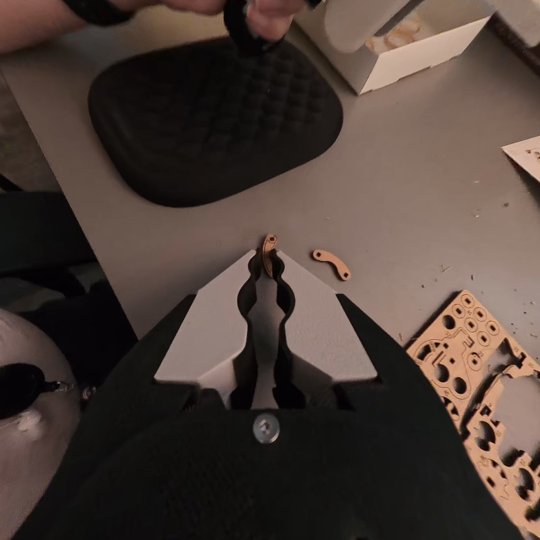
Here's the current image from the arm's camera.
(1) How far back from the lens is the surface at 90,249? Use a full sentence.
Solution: The surface at 90,249 lies at roughly 23.9 cm from the camera.
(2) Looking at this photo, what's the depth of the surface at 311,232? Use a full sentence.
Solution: The photo places the surface at 311,232 at a depth of 16.7 cm.
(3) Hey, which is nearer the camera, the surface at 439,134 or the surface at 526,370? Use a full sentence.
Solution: Comparing the surface at 439,134 and the surface at 526,370, the smaller distance from the camera belongs to the surface at 526,370.
